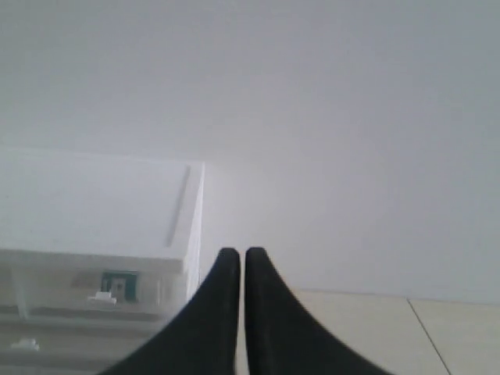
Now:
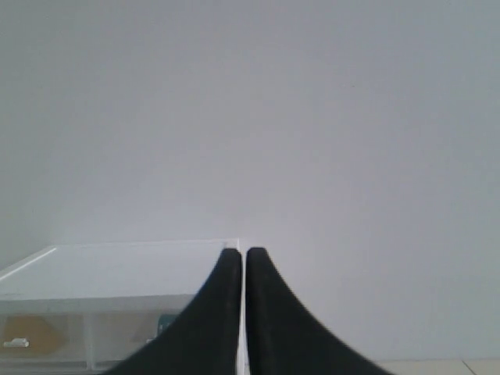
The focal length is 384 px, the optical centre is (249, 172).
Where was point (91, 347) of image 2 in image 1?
[23, 295]
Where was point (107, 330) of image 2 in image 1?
[41, 281]
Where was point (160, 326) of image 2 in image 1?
[104, 281]
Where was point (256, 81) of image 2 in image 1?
out of view
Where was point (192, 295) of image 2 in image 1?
[144, 259]
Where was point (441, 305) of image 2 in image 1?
[403, 252]
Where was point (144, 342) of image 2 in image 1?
[87, 296]
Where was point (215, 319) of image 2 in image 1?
on the gripper
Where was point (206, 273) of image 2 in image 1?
[163, 223]
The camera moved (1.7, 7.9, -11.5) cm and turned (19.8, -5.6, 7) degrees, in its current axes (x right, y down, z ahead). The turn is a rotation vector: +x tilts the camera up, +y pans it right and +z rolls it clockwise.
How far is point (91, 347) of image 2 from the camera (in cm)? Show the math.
In image 1: (23, 295)
Lens distortion: small
Corrected for the turn = (23, 295) rotated by (-19.8, 5.6, -7) degrees = (58, 486)
Shift in y = 486 - 347 = 139 px
Pixels from centre = 486 - 172 = 314 px
Depth = (focal length · move down - pixels from centre · move ahead) / shift = (384 · 7.9 - 314 · (-11.5)) / 139 = (3033.6 - (-3611)) / 139 = 6644.6 / 139 = 47.8 cm
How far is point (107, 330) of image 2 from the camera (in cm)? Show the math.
In image 1: (41, 281)
Lens distortion: small
Corrected for the turn = (41, 281) rotated by (-19.8, 5.6, -7) degrees = (79, 465)
Shift in y = 465 - 330 = 135 px
Pixels from centre = 465 - 172 = 293 px
Depth = (focal length · move down - pixels from centre · move ahead) / shift = (384 · 7.9 - 293 · (-11.5)) / 135 = (3033.6 - (-3369.5)) / 135 = 6403.1 / 135 = 47.4 cm
